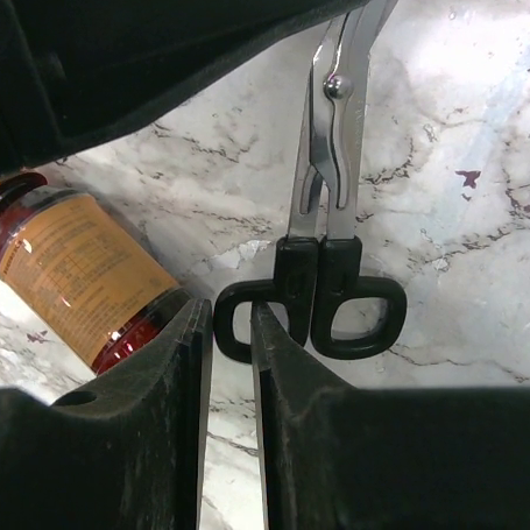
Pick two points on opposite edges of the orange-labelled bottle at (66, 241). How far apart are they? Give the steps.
Real span ≈ 4.2 cm
Opposite edges: (16, 292), (100, 208)
Span in the image = √((100 - 16)² + (292 - 208)²) = 119 px
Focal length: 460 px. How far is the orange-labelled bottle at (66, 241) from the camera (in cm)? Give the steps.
Depth = focal length · real span / span in the image = 460 · 4.2 / 119 = 16.2 cm
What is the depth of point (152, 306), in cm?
15.2
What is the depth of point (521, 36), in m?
0.13
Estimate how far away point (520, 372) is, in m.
0.15
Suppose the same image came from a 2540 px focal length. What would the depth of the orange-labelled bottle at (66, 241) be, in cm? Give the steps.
Depth = focal length · real span / span in the image = 2540 · 4.2 / 119 = 89.6 cm
